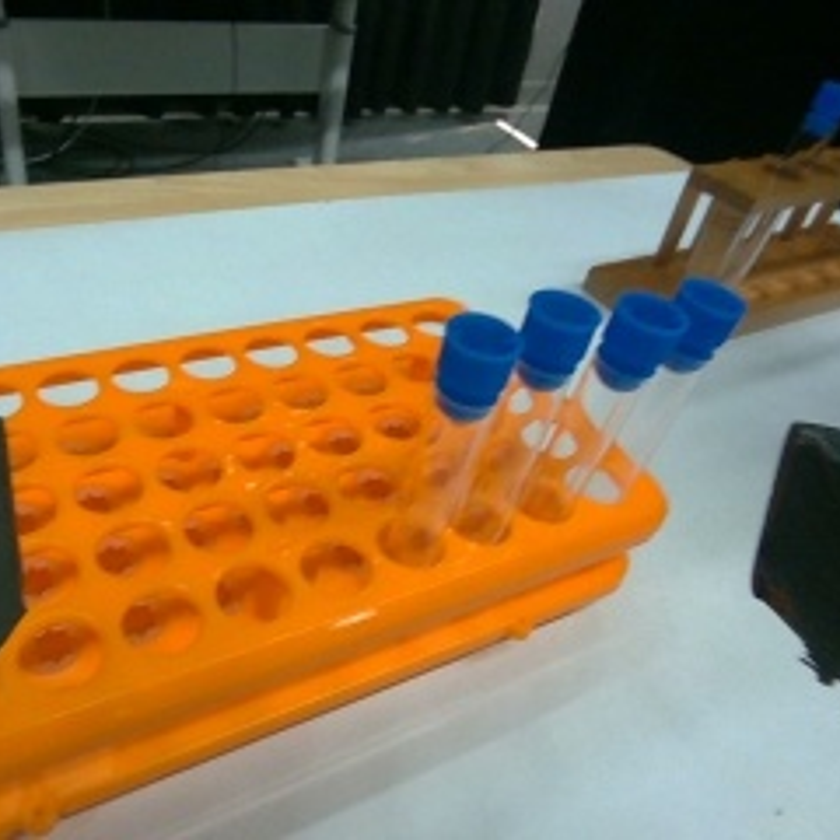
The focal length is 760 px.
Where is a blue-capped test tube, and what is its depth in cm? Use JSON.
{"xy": [645, 320], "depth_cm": 17.6}
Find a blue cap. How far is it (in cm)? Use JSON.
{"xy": [481, 341], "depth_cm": 16.0}
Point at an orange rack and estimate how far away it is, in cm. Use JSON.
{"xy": [215, 446], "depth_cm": 21.8}
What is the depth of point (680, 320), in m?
0.173
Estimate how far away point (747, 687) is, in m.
0.237
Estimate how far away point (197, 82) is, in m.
1.723
